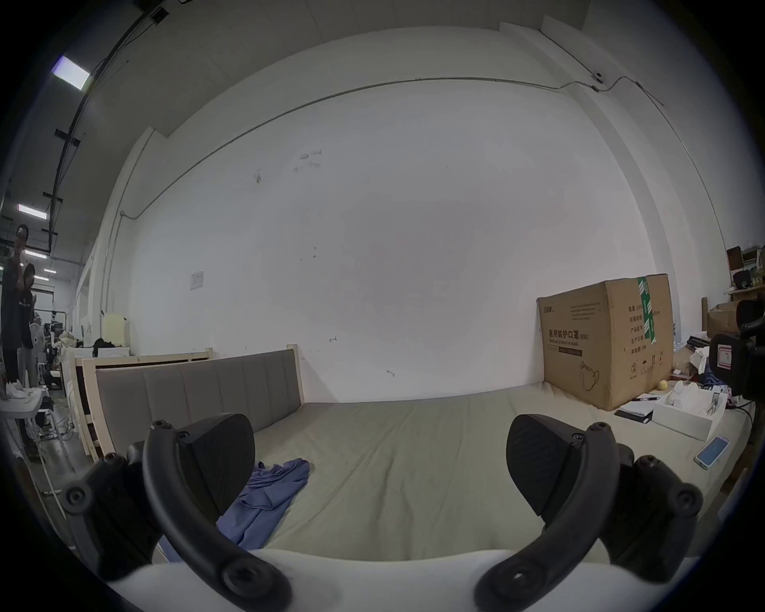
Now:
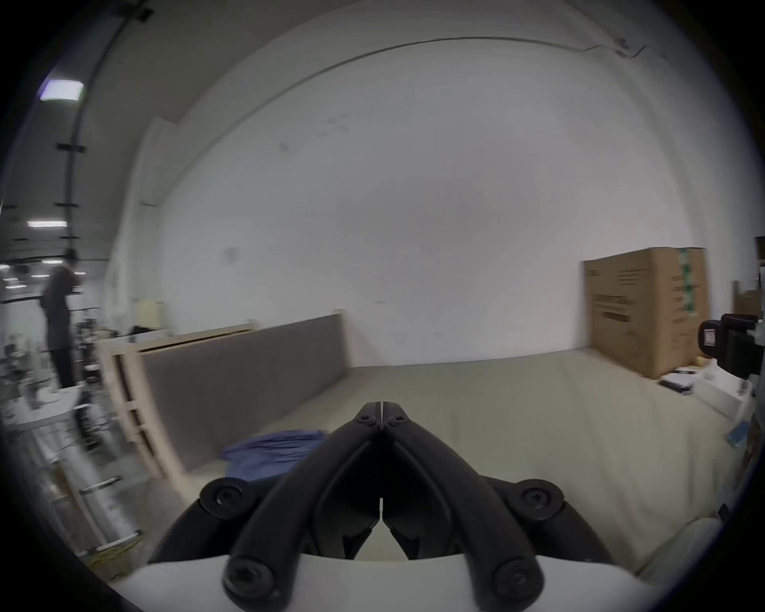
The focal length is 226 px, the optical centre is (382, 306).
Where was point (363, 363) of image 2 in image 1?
[314, 399]
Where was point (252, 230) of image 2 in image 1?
[218, 257]
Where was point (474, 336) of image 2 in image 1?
[425, 375]
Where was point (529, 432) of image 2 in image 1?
[467, 472]
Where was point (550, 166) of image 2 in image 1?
[507, 208]
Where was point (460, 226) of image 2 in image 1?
[413, 267]
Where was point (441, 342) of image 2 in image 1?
[392, 380]
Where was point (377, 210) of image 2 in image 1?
[335, 249]
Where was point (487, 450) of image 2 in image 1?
[420, 489]
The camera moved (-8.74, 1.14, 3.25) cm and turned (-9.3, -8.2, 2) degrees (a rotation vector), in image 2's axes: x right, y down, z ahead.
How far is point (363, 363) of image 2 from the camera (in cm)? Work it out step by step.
In image 1: (314, 399)
Lens distortion: too large to triangulate
Depth by eye ≈ 142.1 cm
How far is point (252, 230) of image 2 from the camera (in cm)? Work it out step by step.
In image 1: (218, 257)
Lens distortion: too large to triangulate
Depth by eye ≈ 163.4 cm
